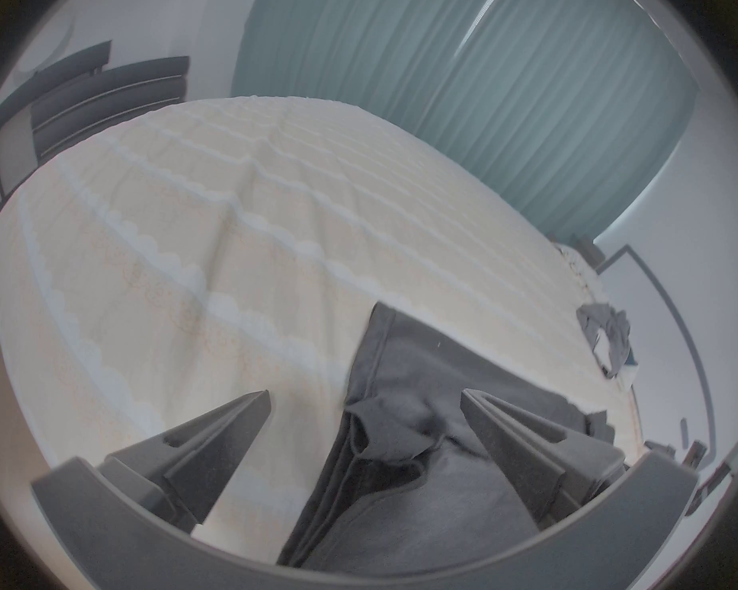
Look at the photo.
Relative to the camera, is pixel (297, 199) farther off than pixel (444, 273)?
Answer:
Nope
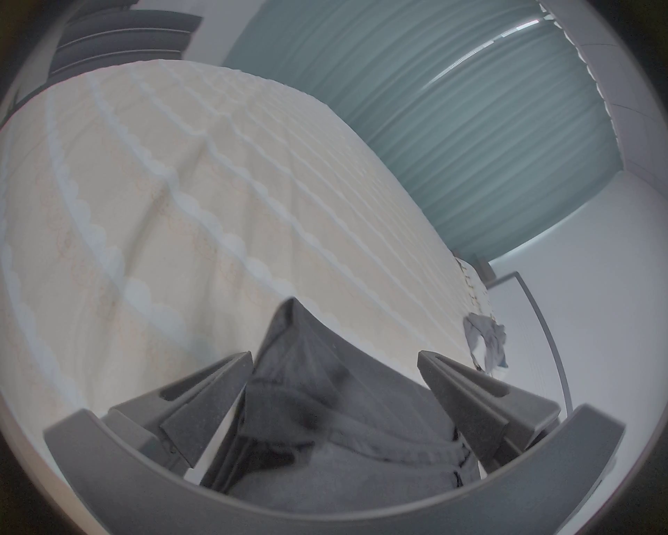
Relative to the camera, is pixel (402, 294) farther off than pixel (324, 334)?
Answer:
Yep
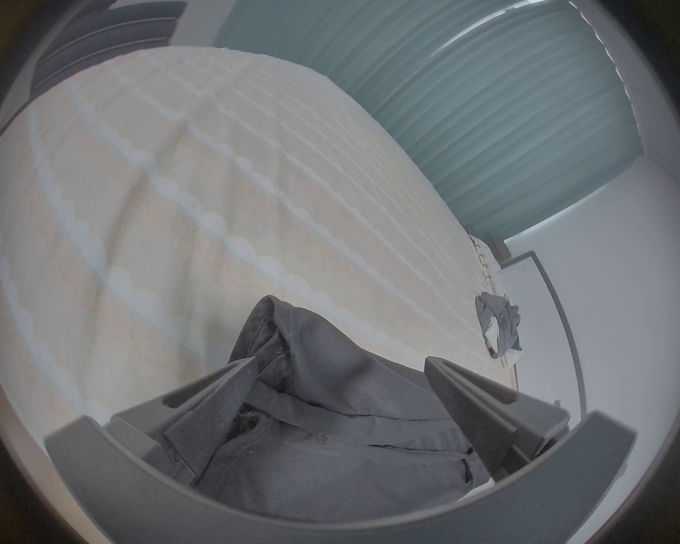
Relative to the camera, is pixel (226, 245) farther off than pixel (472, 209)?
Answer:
Nope
